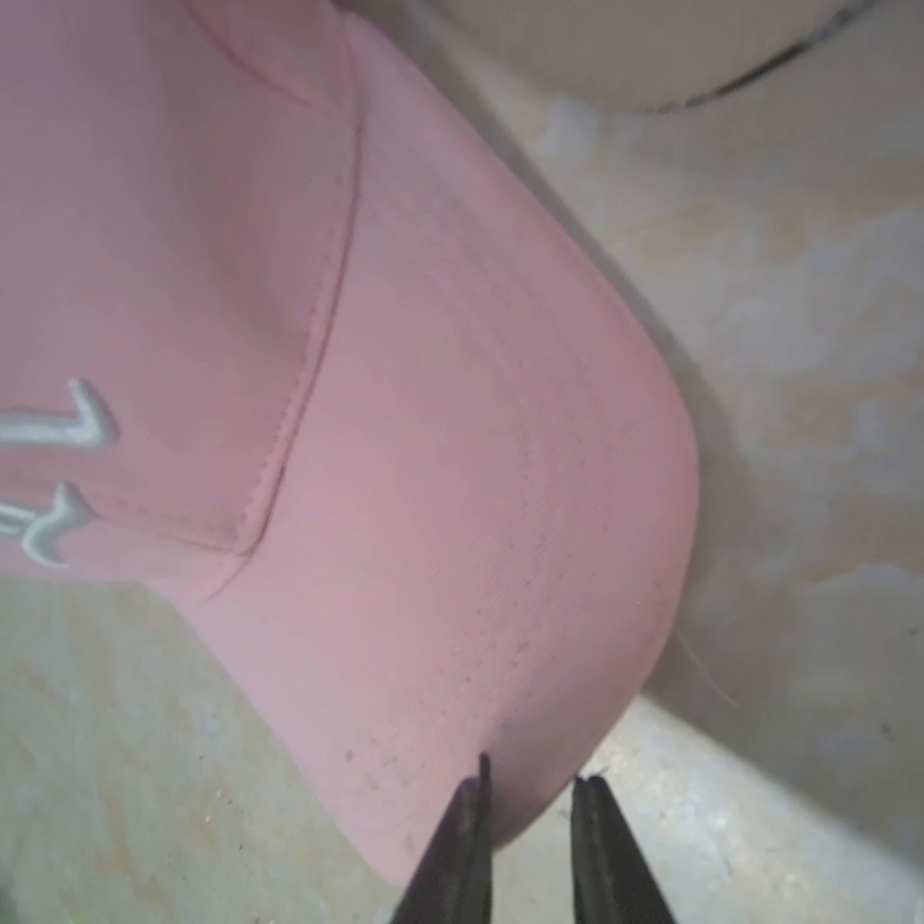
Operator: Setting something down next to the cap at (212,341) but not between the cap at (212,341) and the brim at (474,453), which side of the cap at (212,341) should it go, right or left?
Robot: left
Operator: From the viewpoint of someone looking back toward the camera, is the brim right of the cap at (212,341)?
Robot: no
